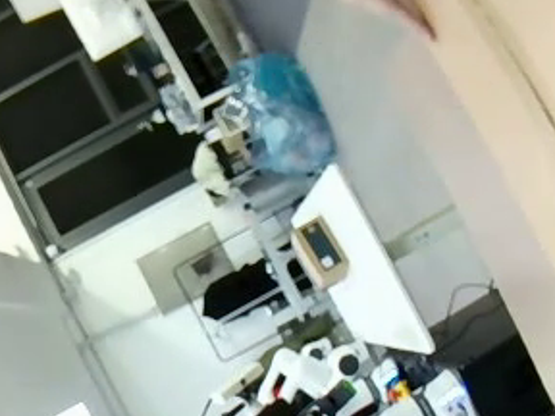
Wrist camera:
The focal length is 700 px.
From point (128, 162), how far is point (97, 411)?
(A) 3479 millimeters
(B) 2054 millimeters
B
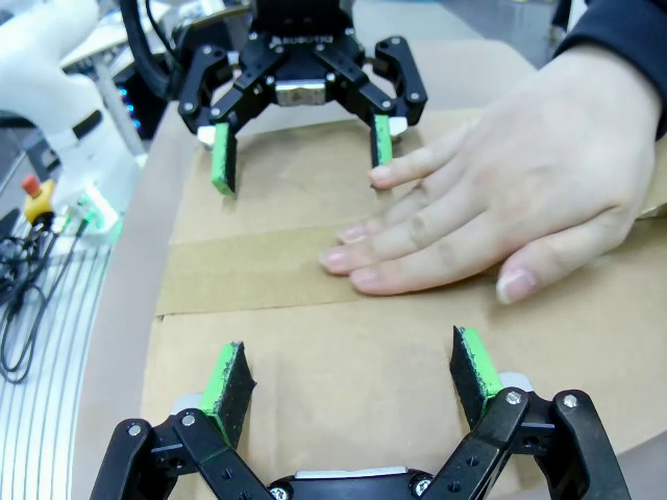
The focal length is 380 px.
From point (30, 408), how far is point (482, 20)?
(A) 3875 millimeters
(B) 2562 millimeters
A
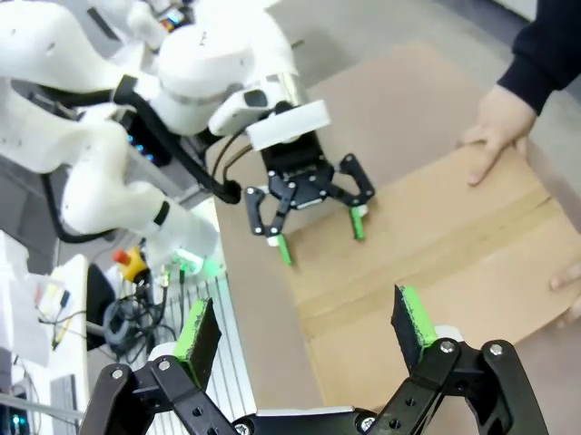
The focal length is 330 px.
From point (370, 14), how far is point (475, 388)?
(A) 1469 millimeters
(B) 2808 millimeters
B
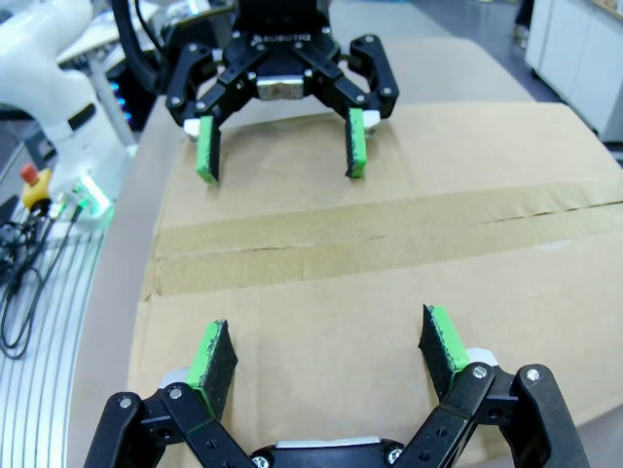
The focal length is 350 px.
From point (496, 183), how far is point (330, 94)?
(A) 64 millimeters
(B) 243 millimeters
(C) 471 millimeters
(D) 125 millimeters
D
